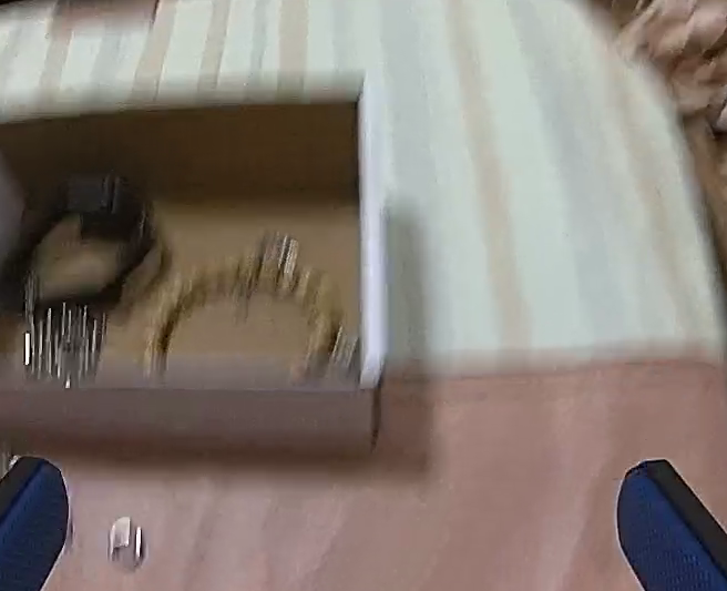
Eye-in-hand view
the point at (458, 582) depth value	9.0 inches.
depth at the box at (170, 407)	8.6 inches.
depth at the point at (196, 38)	14.6 inches.
the point at (225, 444) range from camera	9.9 inches.
sensor-to-point at (411, 389) distance	10.5 inches.
camera depth of the point at (395, 154)	12.8 inches.
the point at (202, 105) camera range	10.1 inches.
lens-to-point at (129, 200) distance	10.9 inches.
